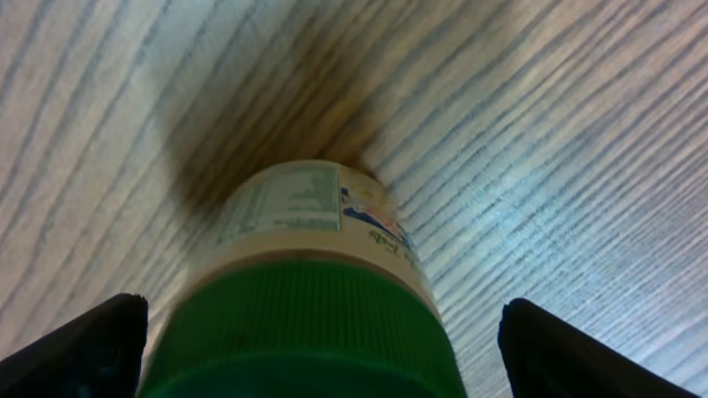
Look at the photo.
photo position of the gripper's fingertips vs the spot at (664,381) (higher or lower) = higher
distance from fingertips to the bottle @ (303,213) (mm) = 24
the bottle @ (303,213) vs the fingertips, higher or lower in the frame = higher
